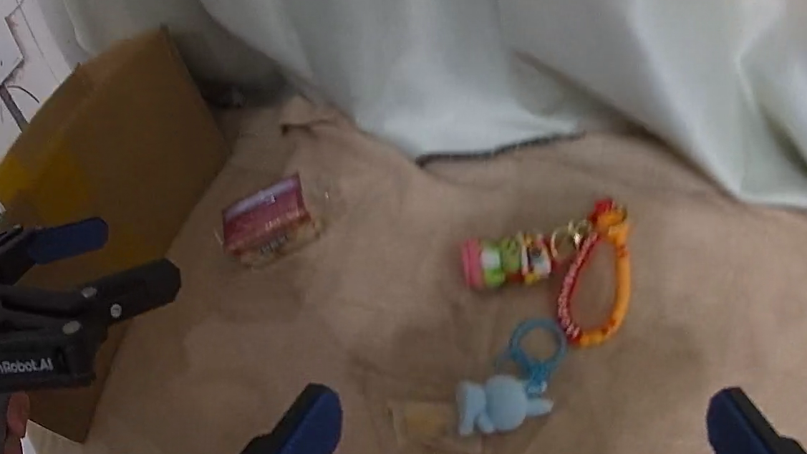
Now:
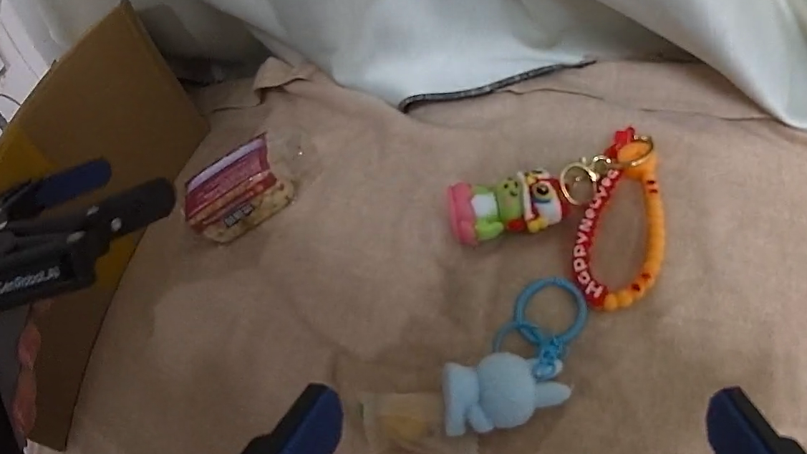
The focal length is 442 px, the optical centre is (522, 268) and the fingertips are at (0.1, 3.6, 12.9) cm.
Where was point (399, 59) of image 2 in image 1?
[416, 114]
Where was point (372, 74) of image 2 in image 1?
[391, 124]
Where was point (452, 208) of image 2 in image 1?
[465, 259]
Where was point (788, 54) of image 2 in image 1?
[746, 138]
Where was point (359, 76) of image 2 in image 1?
[379, 125]
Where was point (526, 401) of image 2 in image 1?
[519, 411]
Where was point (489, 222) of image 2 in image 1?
[494, 273]
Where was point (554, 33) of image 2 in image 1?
[551, 104]
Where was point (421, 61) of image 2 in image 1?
[434, 117]
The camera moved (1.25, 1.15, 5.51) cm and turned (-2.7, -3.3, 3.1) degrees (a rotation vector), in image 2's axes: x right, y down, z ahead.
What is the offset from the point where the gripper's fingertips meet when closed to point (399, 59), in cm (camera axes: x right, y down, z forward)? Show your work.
Same point in image 1: (416, 114)
Lens distortion: too large to triangulate
Depth by eye ≈ 28.0 cm
Right of the camera ≈ -8.7 cm
Down from the camera ≈ -14.8 cm
Offset = (right, down, depth) − fingertips = (-8.7, -14.8, 28.0) − (0.1, 3.6, 12.9) = (-8.8, -18.4, 15.1) cm
Would the fingertips close on that exact spot? no
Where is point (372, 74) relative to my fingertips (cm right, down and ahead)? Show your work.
Same point in image 1: (391, 124)
Lens distortion: too large to triangulate
Depth by eye ≈ 28.3 cm
Right of the camera ≈ -10.8 cm
Down from the camera ≈ -14.0 cm
Offset = (right, down, depth) − fingertips = (-10.8, -14.0, 28.3) − (0.1, 3.6, 12.9) = (-10.9, -17.6, 15.4) cm
Would the fingertips close on that exact spot? no
